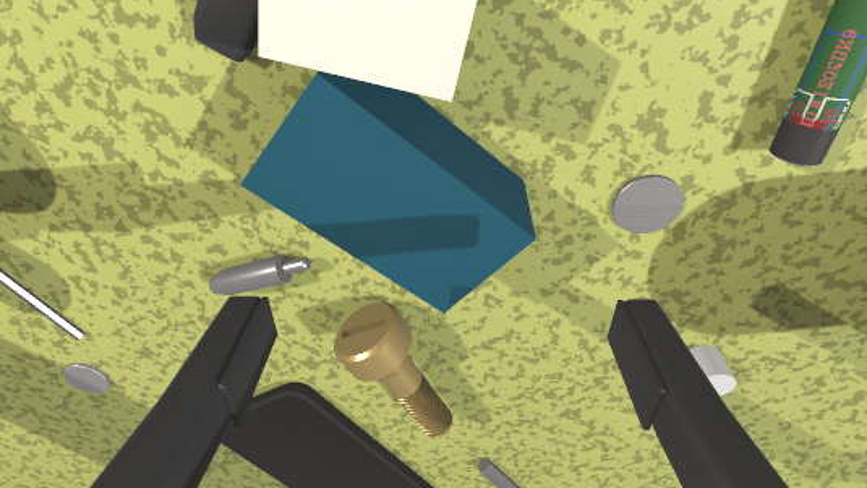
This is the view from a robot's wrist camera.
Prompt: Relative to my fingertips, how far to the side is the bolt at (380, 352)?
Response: 2.4 centimetres to the left.

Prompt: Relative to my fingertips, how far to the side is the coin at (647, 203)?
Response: 7.4 centimetres to the right.

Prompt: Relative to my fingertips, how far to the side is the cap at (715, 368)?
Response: 11.7 centimetres to the right.

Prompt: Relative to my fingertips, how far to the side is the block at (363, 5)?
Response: 1.7 centimetres to the left.

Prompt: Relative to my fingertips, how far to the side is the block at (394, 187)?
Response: 1.4 centimetres to the left.

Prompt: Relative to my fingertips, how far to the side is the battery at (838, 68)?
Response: 10.9 centimetres to the right.

